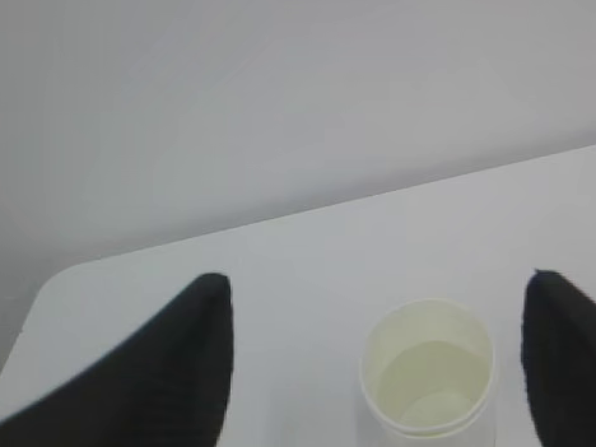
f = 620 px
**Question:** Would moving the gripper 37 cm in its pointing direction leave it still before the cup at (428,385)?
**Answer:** No

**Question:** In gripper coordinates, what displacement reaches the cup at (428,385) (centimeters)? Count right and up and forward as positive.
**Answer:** (+3.1, -17.0, +18.2)

